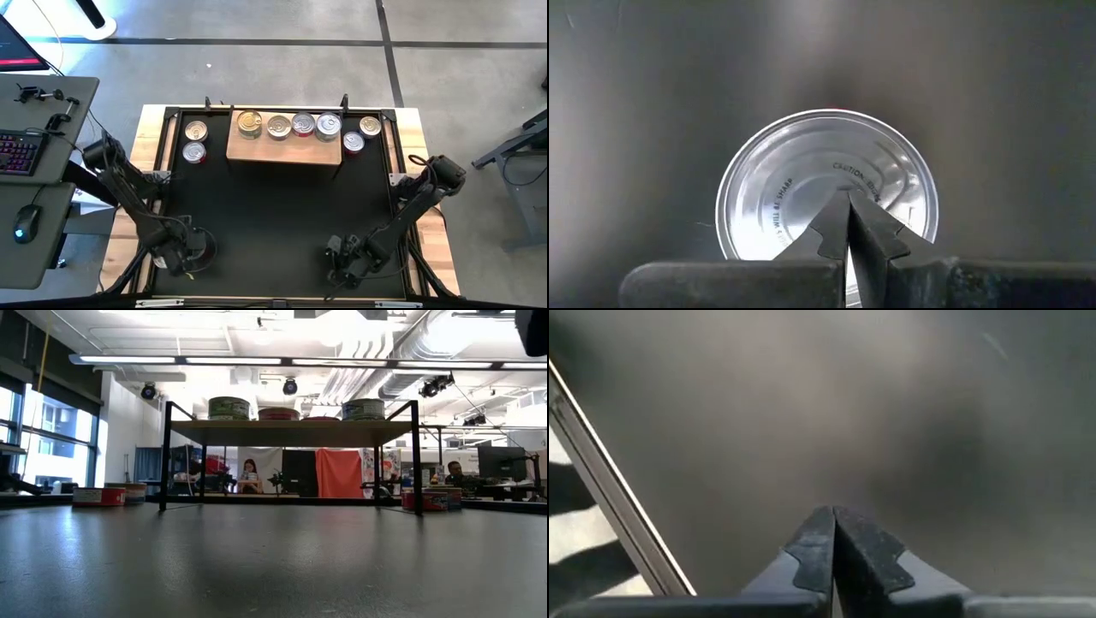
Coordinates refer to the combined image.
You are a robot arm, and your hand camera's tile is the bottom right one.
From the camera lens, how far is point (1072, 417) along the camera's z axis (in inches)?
4.96

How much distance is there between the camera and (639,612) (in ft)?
0.109

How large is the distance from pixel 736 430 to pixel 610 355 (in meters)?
0.082

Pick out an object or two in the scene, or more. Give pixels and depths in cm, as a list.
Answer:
- metal frame rail (584,446): 19.0 cm

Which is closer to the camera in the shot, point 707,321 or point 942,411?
point 942,411

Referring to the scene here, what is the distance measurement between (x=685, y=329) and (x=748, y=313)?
3.3 cm

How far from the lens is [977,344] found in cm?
13.1

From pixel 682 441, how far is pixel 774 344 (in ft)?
0.214

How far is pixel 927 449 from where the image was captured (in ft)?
0.461

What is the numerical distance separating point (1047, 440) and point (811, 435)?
0.086m

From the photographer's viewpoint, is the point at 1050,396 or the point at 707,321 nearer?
the point at 1050,396

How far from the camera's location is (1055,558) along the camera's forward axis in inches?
5.25

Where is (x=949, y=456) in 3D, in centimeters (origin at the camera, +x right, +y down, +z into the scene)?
(4.7, -0.3, 13.9)

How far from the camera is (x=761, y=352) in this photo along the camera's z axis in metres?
0.154

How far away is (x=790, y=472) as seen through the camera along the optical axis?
6.21 inches

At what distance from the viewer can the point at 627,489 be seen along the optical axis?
0.185 meters

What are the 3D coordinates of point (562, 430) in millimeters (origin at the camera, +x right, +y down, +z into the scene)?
(-146, -19, 193)

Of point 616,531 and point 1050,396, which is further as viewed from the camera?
point 616,531
